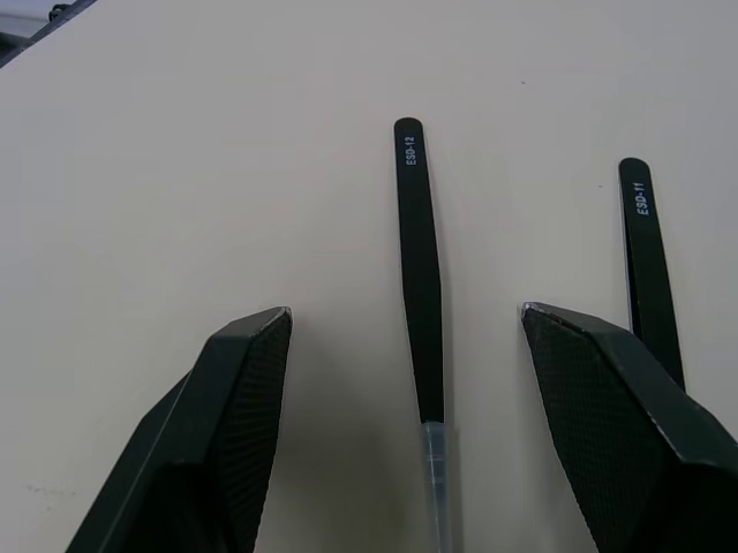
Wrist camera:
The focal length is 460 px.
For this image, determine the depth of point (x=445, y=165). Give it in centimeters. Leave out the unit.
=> 12.8
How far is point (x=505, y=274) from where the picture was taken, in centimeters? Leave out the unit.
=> 10.8
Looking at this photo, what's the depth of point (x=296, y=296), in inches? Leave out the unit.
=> 4.2
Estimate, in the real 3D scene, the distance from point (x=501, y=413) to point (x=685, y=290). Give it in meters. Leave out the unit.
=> 0.054
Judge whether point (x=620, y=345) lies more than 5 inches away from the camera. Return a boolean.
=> False
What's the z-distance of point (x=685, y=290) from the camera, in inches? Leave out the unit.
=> 4.1
